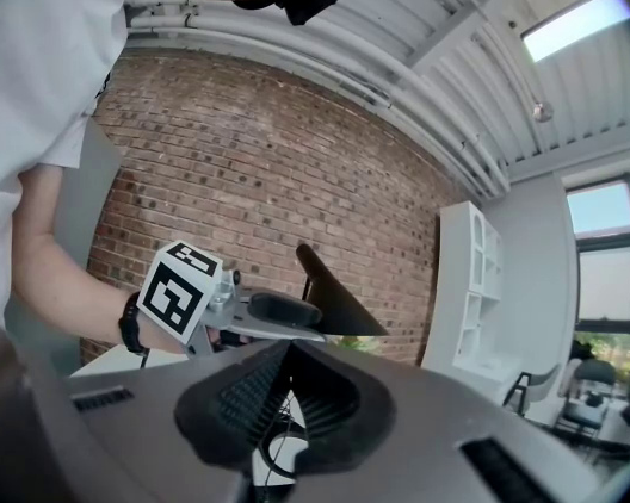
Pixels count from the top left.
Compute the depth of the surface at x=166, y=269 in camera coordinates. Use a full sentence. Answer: In camera coordinates, the surface at x=166, y=269 has a depth of 12.3 centimetres.
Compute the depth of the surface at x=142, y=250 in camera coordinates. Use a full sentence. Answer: In camera coordinates, the surface at x=142, y=250 has a depth of 59.0 centimetres.
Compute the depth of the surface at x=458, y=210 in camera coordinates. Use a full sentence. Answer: In camera coordinates, the surface at x=458, y=210 has a depth of 120.4 centimetres.
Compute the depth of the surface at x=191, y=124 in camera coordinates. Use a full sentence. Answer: In camera coordinates, the surface at x=191, y=124 has a depth of 68.3 centimetres.
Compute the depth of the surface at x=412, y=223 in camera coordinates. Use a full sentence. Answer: In camera coordinates, the surface at x=412, y=223 has a depth of 128.5 centimetres.
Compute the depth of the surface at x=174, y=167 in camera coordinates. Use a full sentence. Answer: In camera coordinates, the surface at x=174, y=167 has a depth of 65.5 centimetres.
